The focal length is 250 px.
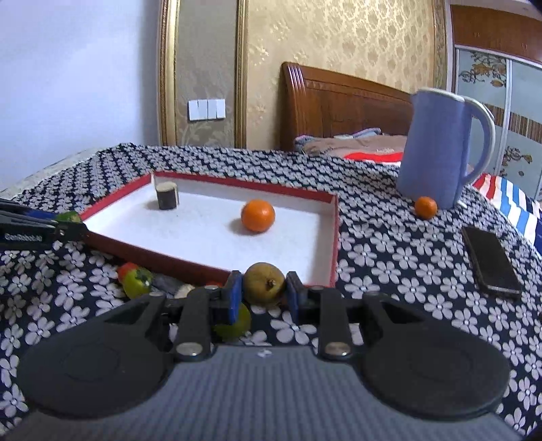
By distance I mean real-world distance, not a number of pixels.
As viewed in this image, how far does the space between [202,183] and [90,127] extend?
876 mm

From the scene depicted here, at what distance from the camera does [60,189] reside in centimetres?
44.2

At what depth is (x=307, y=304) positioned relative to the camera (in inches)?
3.71

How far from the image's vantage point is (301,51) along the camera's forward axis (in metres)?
1.197

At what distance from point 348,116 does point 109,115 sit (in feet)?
4.284

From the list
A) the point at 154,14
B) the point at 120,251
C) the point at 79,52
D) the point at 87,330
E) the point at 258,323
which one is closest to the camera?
the point at 87,330

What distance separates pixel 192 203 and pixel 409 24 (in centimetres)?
247.6

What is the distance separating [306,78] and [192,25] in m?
0.661

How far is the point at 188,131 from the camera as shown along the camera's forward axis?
106.2cm

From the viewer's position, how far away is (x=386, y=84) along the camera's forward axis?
1627 millimetres

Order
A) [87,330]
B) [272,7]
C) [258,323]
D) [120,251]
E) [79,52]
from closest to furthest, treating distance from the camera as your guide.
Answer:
[87,330] → [258,323] → [120,251] → [79,52] → [272,7]

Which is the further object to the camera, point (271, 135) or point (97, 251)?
point (271, 135)

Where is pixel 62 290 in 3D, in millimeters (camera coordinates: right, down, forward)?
(-210, 79, 193)

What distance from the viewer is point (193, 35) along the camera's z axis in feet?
2.878

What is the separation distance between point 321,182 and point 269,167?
13.2 cm

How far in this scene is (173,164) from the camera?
0.580 m

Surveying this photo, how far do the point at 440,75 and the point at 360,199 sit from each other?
9.008ft

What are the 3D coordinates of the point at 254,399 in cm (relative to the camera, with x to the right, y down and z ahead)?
(-0.2, 3.7, 4.1)

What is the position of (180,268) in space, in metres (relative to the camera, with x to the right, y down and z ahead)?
(-0.078, 0.050, 0.226)

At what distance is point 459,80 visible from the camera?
7.349ft

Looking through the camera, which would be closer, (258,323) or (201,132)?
(258,323)

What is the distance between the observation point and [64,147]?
32.30 inches

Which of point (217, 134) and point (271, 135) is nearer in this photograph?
point (217, 134)
